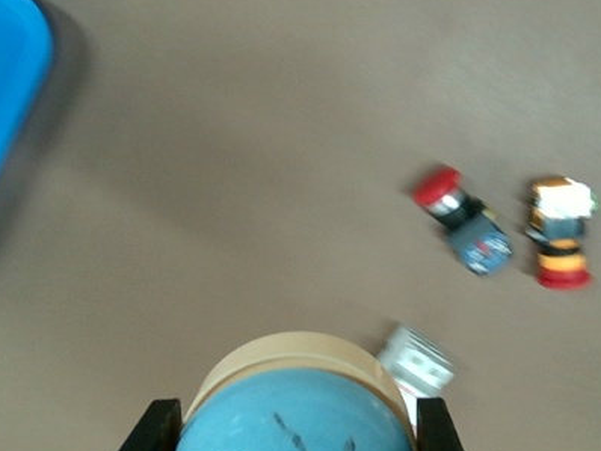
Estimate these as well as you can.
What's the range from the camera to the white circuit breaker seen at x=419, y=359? 42.7 cm.
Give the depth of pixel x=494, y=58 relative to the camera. 40.4 cm.
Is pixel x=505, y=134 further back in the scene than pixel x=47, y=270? No.
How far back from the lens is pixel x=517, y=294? 45.1 cm.
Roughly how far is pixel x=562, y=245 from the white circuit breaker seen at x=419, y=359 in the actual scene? 13.3 cm.
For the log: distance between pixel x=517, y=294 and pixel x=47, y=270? 37.6 cm.
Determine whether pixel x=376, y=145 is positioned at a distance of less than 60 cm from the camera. Yes.
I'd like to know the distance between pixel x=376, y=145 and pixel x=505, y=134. 9.4 cm.
